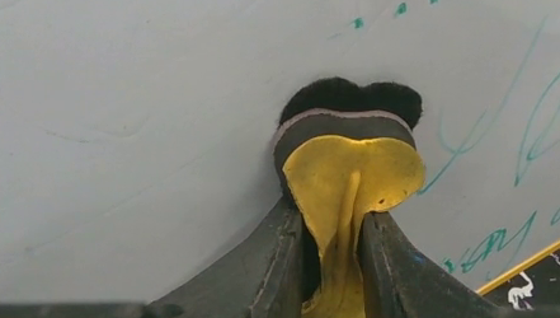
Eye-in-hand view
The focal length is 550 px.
Input: Estimate the camera's range to the yellow eraser seen at (351, 186).
Output: 12.4 centimetres
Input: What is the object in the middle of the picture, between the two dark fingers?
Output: It looks like a whiteboard eraser with a yellow back and a dark pad.
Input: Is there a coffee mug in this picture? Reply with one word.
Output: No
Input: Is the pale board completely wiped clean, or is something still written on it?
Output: It still has green marker writing on it.
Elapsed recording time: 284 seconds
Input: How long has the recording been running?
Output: The recording has been running for 284 seconds.
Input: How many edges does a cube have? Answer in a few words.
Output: Twelve edges
